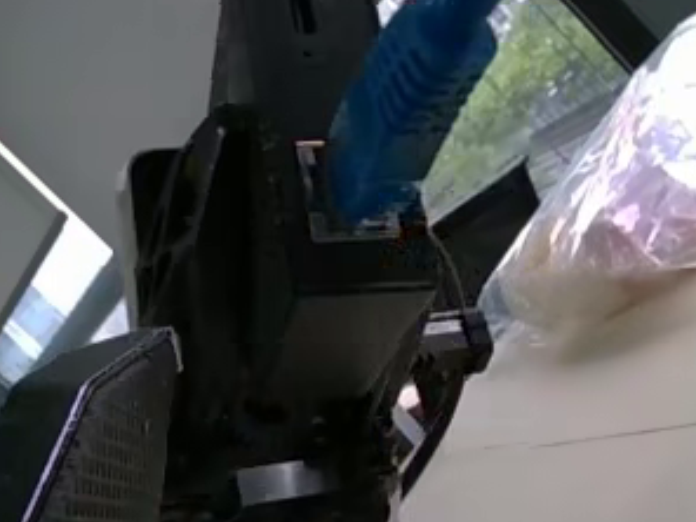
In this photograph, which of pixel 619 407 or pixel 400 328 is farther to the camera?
pixel 619 407

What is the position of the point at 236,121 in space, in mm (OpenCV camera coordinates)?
(-16, -20, 134)

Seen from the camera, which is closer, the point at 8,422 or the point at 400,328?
the point at 8,422

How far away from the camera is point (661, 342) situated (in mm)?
527

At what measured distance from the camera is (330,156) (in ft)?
0.38

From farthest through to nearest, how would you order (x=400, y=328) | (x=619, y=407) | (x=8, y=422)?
(x=619, y=407), (x=400, y=328), (x=8, y=422)

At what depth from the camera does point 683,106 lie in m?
0.57

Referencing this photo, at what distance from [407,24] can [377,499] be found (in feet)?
0.35

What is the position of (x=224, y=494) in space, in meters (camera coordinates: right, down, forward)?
(-0.022, 0.042, 0.166)

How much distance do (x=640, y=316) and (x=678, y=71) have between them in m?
0.16

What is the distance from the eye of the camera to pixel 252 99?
144 millimetres

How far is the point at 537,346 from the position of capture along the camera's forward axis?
0.68 meters

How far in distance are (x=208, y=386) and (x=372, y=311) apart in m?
0.05

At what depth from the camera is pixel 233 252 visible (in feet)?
0.46

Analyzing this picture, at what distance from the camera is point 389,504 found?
17.4 cm

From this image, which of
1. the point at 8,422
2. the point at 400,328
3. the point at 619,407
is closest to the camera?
the point at 8,422

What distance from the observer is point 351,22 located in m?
0.15

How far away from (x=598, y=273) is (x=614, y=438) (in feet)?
0.39

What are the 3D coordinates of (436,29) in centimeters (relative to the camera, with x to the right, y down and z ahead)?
(0.8, -2.1, 8.4)

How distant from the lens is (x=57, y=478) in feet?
0.22

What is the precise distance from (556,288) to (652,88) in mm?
145

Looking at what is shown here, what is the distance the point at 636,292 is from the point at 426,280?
1.593 ft
